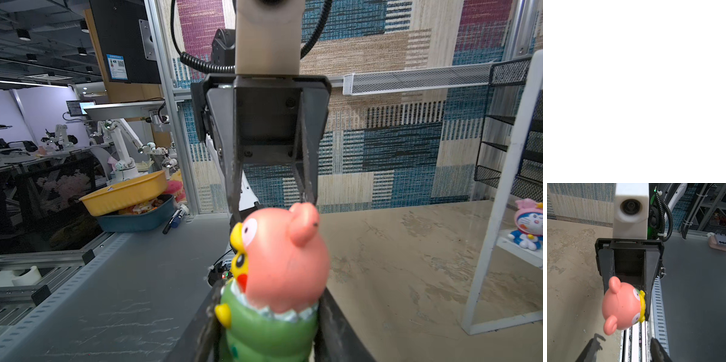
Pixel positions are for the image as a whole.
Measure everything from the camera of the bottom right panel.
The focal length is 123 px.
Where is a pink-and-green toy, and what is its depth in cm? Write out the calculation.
Position in the image: (623, 306)
Edges: (602, 306), (640, 303)
Size in the image = sqrt((640 - 602)^2 + (306 - 303)^2) = 38 px
Real size: about 3.4 cm
Distance from the camera = focal length * real size / size in the image = 123 * 3.4 / 38 = 11.0 cm
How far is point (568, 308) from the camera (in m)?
0.396
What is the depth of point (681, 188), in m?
0.367
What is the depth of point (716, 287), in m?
0.506
